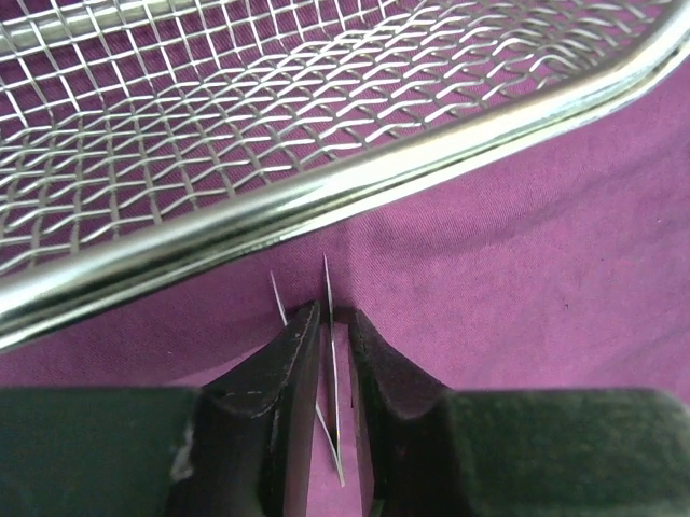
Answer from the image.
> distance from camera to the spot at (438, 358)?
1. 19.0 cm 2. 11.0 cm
1. 19.0 cm
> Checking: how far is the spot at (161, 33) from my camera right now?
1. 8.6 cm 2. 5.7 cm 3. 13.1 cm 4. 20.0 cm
1. 8.6 cm
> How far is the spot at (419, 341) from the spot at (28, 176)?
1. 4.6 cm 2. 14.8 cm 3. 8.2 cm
2. 14.8 cm
